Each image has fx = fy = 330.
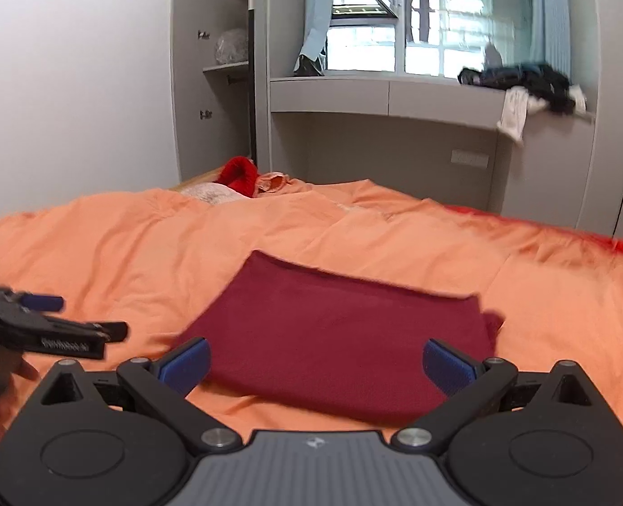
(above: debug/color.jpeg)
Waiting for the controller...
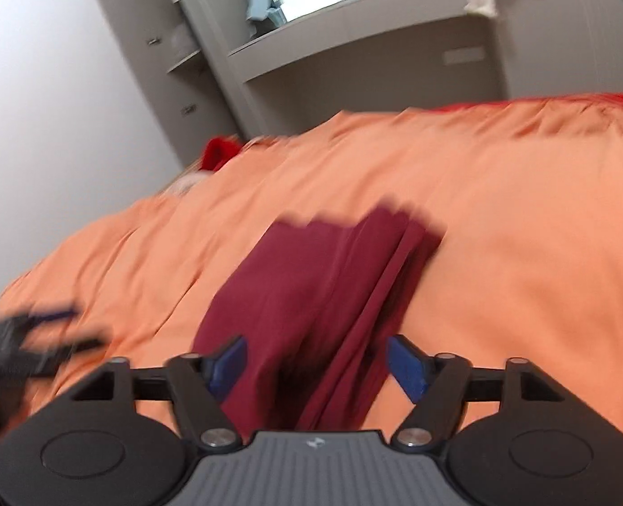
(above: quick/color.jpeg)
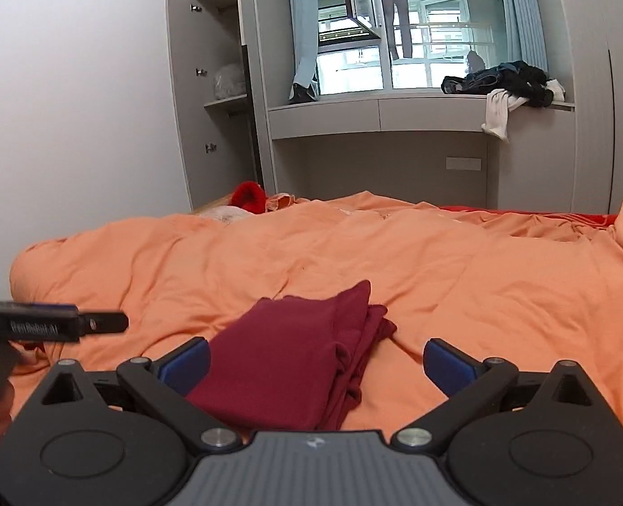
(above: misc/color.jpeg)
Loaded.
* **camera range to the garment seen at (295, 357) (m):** 0.37
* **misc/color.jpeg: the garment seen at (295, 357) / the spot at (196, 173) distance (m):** 2.14
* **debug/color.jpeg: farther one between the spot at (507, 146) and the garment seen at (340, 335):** spot at (507, 146)
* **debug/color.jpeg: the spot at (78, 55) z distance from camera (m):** 1.15
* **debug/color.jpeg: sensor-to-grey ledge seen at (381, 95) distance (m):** 1.64
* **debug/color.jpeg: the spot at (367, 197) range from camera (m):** 1.25
